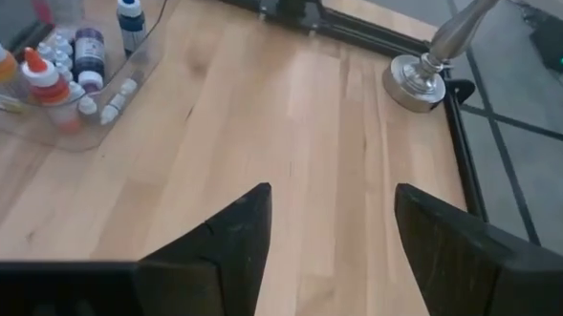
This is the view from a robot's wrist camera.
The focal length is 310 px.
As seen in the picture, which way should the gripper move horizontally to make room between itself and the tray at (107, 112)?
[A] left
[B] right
[B]
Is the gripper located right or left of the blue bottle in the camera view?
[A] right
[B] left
[A]
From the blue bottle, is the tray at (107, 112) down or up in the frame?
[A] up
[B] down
[B]
